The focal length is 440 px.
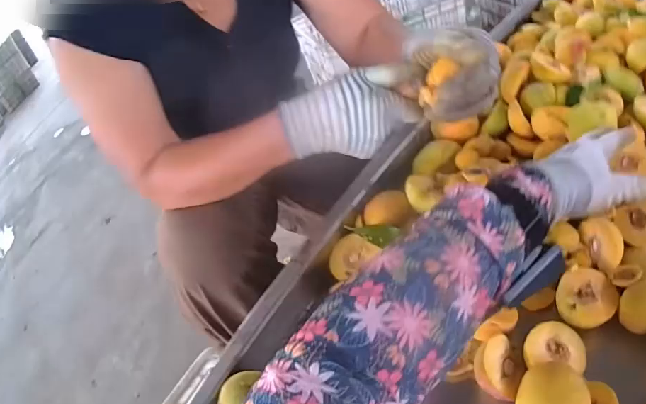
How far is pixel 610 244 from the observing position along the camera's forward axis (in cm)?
36.1

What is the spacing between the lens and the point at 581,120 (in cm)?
42.1

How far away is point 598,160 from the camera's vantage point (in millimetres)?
326

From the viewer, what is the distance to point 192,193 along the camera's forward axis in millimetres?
493

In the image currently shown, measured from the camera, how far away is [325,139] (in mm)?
444

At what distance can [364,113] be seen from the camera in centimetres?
42.2

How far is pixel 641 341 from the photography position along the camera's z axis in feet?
1.089

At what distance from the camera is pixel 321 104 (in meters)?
0.426

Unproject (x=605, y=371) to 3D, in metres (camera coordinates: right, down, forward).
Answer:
(0.275, 0.165, 0.341)

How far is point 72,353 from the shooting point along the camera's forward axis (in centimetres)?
116.8

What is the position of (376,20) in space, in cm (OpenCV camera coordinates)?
(6.2, -25.6, 57.5)
